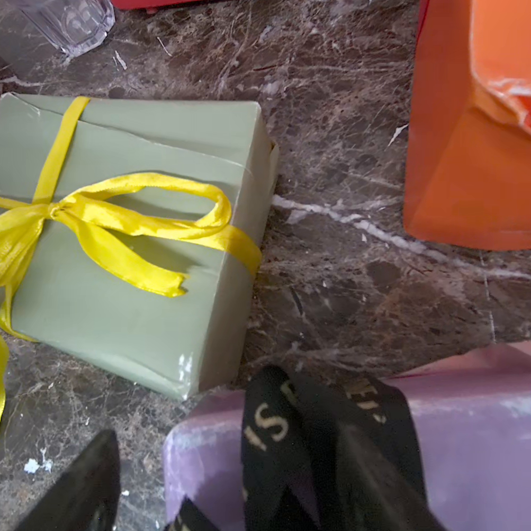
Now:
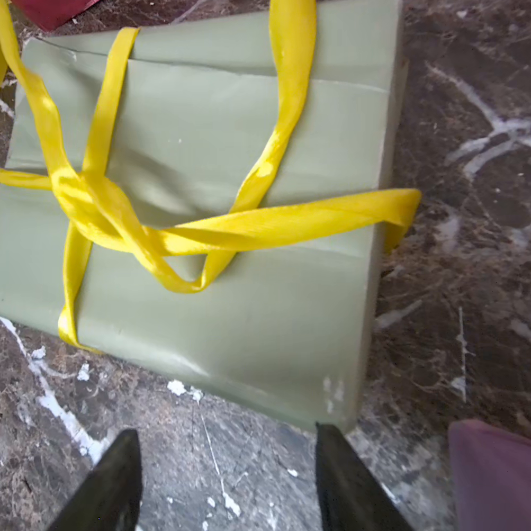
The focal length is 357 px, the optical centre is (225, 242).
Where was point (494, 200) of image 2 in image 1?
hidden
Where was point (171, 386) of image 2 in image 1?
[27, 467]
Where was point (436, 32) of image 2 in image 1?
hidden
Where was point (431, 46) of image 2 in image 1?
hidden
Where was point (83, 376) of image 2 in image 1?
out of view
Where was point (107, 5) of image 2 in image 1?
out of view
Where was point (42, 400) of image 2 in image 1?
out of view
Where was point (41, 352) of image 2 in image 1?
out of view
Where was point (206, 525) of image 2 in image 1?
out of view
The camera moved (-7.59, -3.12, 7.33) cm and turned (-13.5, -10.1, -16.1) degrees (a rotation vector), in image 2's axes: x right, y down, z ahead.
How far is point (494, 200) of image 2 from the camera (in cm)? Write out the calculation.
In image 1: hidden, so can't triangulate
Depth ≈ 15.1 cm
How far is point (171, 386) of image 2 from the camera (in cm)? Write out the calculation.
In image 1: (27, 467)
Lens distortion: small, but non-square pixels can throw off triangulation
Depth ≈ 19.0 cm
